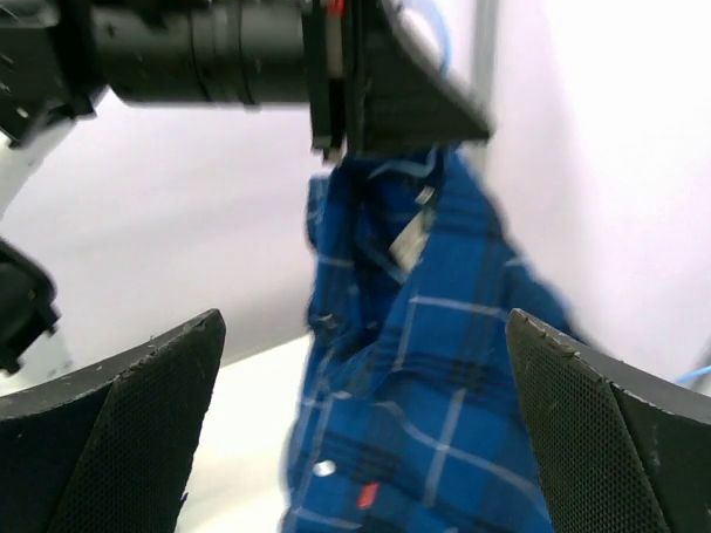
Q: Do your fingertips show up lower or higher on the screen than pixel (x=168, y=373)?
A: higher
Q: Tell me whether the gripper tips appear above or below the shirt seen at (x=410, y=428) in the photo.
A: above
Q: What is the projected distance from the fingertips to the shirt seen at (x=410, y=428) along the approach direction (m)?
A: approximately 0.035 metres
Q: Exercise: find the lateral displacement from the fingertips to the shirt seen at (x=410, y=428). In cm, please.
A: right: 2.9 centimetres
